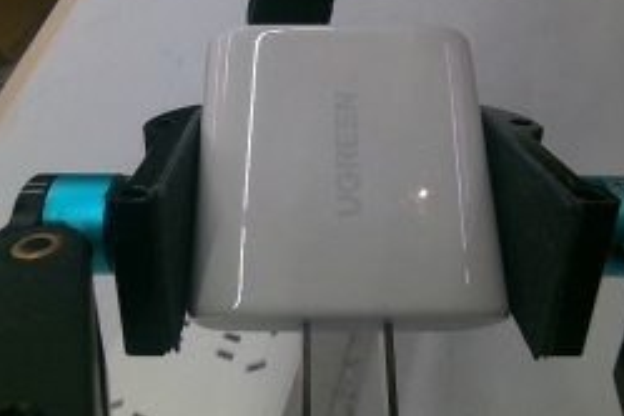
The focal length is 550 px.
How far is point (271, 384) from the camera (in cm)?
17.9
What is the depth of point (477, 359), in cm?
18.1
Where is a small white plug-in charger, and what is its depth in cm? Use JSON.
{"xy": [349, 236], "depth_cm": 7.6}
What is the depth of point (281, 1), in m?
0.16
